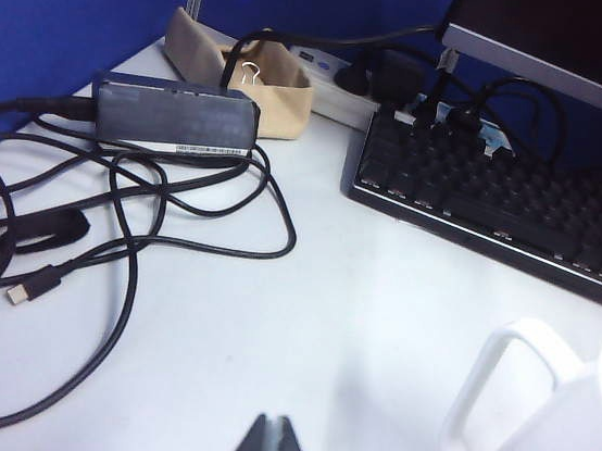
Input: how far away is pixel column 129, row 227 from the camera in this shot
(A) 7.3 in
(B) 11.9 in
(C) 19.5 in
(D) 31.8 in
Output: B
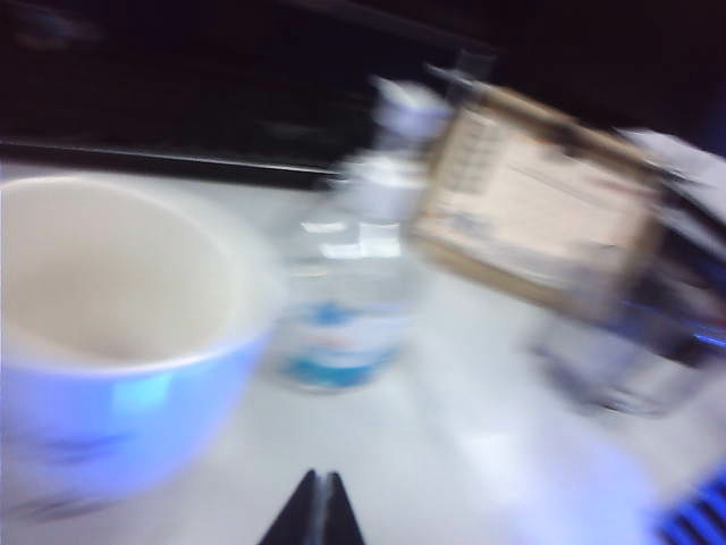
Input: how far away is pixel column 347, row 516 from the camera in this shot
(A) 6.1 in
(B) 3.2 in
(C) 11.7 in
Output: B
